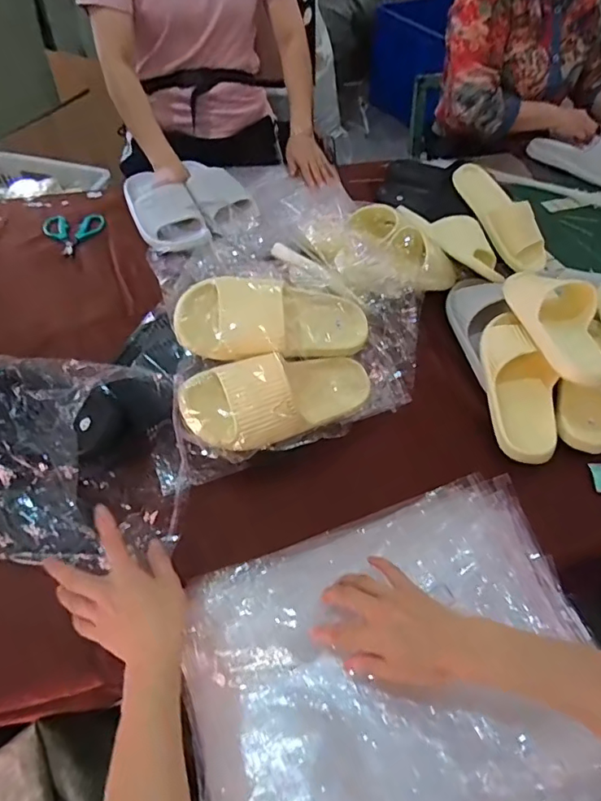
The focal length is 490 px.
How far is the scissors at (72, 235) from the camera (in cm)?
94.4
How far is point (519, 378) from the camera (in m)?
0.656
